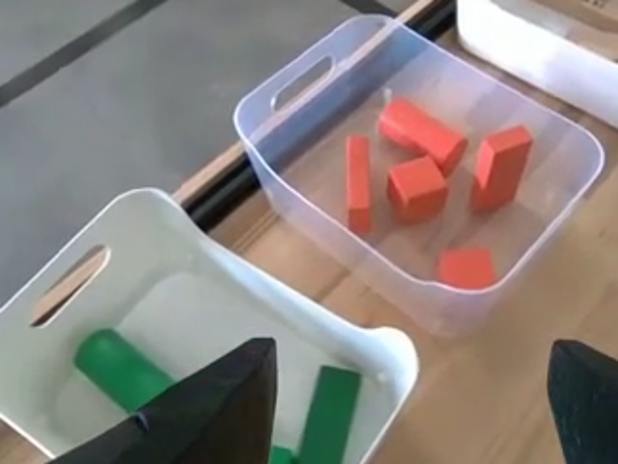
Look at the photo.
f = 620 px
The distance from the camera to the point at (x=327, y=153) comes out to 0.466 metres.
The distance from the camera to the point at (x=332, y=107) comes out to 0.463 metres.
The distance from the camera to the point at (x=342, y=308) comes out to 0.398 metres.
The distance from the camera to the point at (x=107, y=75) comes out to 1.867 metres.
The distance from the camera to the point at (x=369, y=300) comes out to 0.400 metres.
